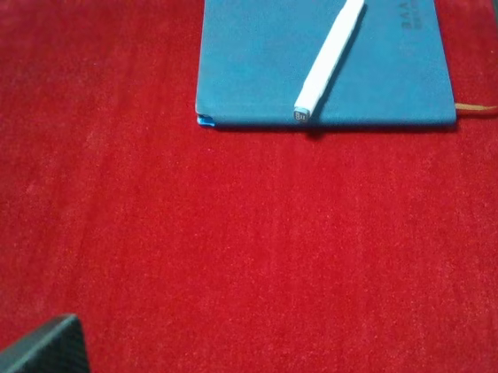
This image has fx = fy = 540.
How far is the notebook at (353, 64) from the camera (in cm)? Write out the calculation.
Actual span ≈ 21.0 cm
Endpoints: (199, 64), (446, 64)
Apparent span = 446 - 199 = 247 px
Depth = focal length * actual span / apparent span = 540 * 21.0 / 247 = 45.9 cm
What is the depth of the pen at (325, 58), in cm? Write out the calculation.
Actual span ≈ 1.8 cm
Endpoints: (317, 54), (336, 63)
Apparent span = sqrt((336 - 317)^2 + (63 - 54)^2) = 21 px
Depth = focal length * actual span / apparent span = 540 * 1.8 / 21 = 46.3 cm
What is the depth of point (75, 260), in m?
0.383
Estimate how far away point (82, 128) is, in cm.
44.5
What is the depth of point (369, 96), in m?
0.445
